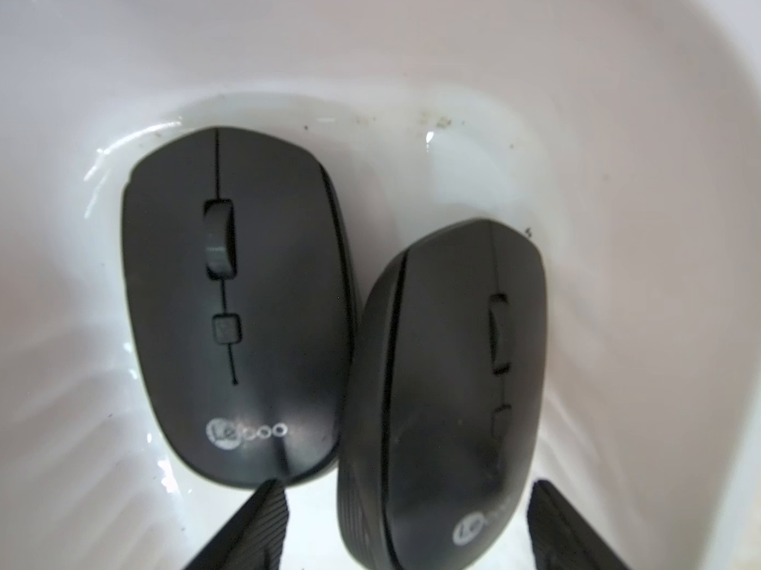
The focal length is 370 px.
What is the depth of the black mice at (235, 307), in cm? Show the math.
Actual span ≈ 5.1 cm
Edge pixels: (131, 321), (354, 292)
Span in the image = √((354 − 131)² + (321 − 292)²) = 225 px
Distance from the camera = focal length × actual span ÷ span in the image = 370 × 5.1 ÷ 225 = 8.4 cm
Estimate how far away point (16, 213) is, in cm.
8.8
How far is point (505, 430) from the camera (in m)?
0.09
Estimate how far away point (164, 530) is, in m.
0.14
